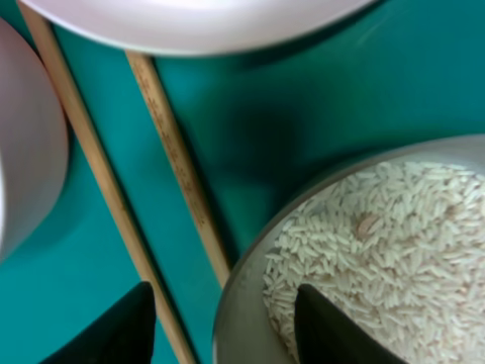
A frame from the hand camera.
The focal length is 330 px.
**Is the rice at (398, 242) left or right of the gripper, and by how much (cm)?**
right by 5.9 cm

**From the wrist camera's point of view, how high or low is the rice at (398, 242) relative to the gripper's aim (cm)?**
up by 0.7 cm

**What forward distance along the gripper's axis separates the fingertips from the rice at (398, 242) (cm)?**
2.0 cm

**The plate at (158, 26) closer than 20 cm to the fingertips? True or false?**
true

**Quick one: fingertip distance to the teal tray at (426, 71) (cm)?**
9.8 cm

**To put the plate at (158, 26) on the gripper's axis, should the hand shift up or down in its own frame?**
up

